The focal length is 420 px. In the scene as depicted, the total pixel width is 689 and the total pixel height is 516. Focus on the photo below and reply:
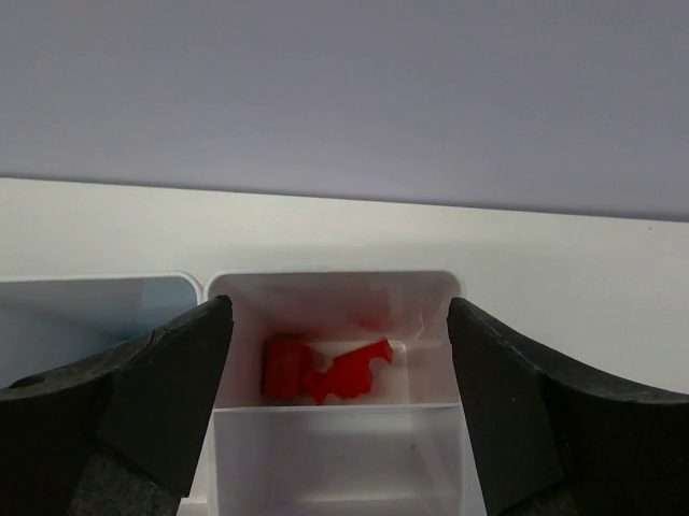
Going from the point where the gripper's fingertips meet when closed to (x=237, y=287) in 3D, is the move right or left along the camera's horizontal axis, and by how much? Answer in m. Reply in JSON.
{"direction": "left", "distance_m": 0.039}

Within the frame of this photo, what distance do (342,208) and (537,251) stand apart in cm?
14.4

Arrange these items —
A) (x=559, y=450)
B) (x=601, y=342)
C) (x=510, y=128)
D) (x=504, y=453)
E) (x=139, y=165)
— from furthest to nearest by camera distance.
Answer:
(x=139, y=165)
(x=601, y=342)
(x=510, y=128)
(x=504, y=453)
(x=559, y=450)

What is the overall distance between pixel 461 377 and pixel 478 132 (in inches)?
6.26

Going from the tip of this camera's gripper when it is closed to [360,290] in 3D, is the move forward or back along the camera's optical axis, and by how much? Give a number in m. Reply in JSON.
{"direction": "forward", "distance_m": 0.026}

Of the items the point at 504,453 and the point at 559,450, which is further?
the point at 504,453

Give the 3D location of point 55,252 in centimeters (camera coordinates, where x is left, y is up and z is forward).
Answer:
(21.6, 0.3, 30.4)

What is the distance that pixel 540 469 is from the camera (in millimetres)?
75

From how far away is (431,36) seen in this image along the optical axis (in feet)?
0.601

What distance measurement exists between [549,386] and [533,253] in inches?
9.73

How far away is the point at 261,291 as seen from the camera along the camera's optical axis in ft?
0.559

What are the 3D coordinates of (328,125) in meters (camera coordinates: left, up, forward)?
(0.014, 0.076, 0.245)

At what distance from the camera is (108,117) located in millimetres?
253

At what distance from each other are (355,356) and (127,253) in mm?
181

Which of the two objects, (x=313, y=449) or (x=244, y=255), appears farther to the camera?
(x=244, y=255)

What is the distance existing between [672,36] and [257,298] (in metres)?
0.204

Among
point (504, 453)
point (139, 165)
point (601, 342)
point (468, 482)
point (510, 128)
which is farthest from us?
point (139, 165)

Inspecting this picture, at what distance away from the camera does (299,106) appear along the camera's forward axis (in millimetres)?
232

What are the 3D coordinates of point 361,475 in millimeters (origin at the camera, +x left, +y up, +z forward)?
(-5, -130, 248)

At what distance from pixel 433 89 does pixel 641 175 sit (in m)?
0.156

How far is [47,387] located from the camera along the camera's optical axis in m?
0.073

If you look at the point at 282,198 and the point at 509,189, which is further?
the point at 282,198

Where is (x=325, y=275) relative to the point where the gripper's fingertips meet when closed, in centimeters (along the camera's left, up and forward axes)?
(0.5, 1.1, 0.8)

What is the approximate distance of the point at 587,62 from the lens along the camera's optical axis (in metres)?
0.189

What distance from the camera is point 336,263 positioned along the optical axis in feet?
0.982

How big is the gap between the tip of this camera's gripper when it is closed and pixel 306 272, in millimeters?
18

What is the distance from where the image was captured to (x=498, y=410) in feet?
0.317
